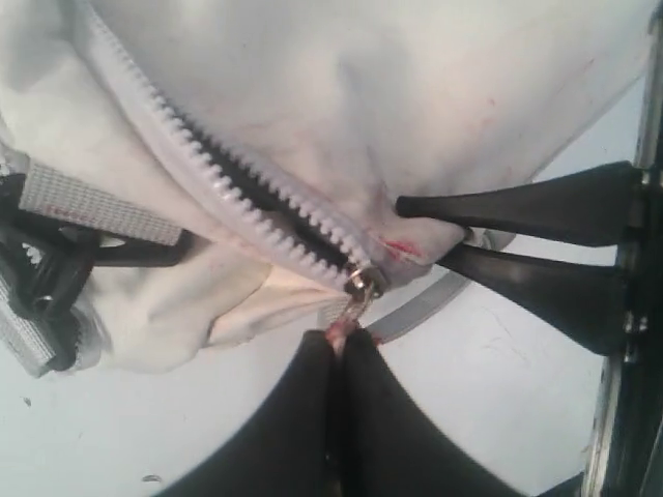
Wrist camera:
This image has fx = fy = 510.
Between point (264, 397) and point (266, 403), the one closer to the camera is point (266, 403).
Point (618, 149) appears at a camera distance of 44.3 cm.
Point (396, 339) appears at a camera distance of 35.7 cm.
